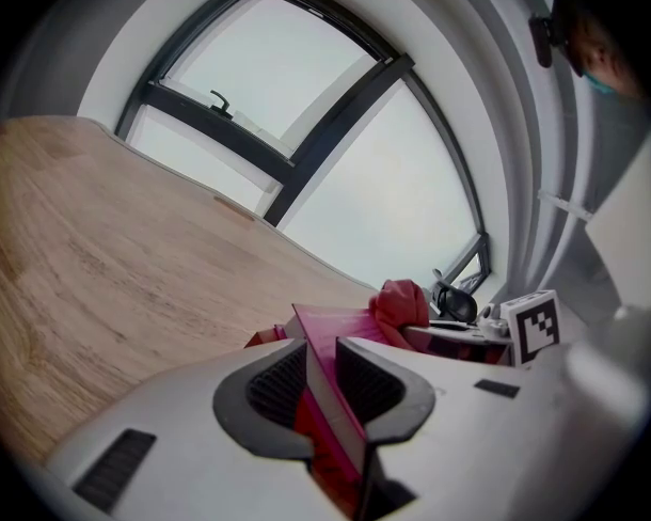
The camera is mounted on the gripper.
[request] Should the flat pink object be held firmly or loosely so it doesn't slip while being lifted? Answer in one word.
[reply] Firmly
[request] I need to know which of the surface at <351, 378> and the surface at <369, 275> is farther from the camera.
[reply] the surface at <369, 275>
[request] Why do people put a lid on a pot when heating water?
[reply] A lid keeps the heat in, so the water boils sooner.
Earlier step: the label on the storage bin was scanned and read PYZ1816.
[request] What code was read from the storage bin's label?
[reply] PYZ1816
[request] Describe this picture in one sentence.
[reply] A gripper with dark ridged fingers is around a flat pink object, with a wooden surface, large dark-framed windows and a few small items beyond it.
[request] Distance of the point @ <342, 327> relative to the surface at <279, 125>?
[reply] 846 millimeters
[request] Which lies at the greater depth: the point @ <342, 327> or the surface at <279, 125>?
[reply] the surface at <279, 125>
